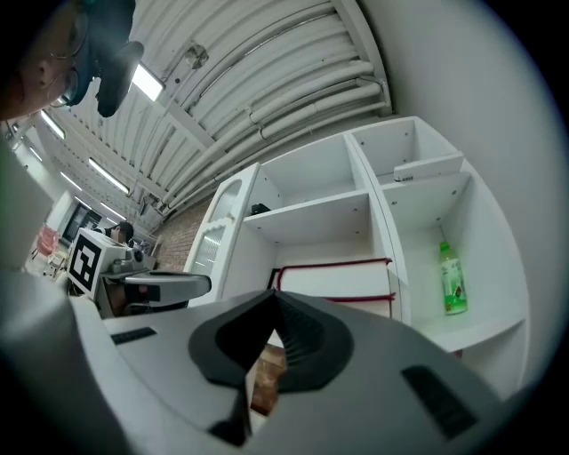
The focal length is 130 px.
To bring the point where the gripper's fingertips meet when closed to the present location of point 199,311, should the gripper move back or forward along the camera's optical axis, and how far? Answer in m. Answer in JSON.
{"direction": "back", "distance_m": 0.043}

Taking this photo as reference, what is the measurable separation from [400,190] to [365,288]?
0.241 m

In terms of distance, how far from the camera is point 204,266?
440mm

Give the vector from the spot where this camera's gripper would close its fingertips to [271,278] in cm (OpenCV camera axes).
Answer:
(-2.0, 16.1, 43.2)

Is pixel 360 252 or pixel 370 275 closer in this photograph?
pixel 370 275

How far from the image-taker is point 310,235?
0.478m

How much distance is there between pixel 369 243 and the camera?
0.383m

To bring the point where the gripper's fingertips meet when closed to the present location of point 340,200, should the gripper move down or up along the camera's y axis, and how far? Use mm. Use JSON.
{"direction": "up", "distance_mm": 118}

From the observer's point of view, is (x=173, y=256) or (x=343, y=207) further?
(x=173, y=256)

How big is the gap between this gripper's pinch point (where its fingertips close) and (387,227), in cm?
24.3

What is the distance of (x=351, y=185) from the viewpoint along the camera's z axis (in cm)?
56.3

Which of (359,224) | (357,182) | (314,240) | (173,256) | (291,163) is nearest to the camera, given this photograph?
(359,224)

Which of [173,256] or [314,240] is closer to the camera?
[314,240]

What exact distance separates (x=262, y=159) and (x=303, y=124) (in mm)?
543

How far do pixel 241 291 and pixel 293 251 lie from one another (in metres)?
0.270

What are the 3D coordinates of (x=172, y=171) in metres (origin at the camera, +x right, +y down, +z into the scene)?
(-1.858, -0.997, 1.921)

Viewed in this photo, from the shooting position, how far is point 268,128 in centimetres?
96.1

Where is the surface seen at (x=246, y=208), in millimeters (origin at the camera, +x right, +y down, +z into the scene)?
(-116, -70, 487)

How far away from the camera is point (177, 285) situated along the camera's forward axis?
0.111 meters

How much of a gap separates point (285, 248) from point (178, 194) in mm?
2566

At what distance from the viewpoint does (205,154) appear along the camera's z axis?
1.212 metres

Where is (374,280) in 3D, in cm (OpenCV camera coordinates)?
(13.2, 7.3, 15.3)

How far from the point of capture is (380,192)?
0.814 feet

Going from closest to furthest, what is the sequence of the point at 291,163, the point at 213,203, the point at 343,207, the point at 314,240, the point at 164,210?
the point at 343,207 < the point at 314,240 < the point at 291,163 < the point at 213,203 < the point at 164,210

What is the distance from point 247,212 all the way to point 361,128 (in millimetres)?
529

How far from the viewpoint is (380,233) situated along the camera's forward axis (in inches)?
8.65

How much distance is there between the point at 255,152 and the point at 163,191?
2511mm
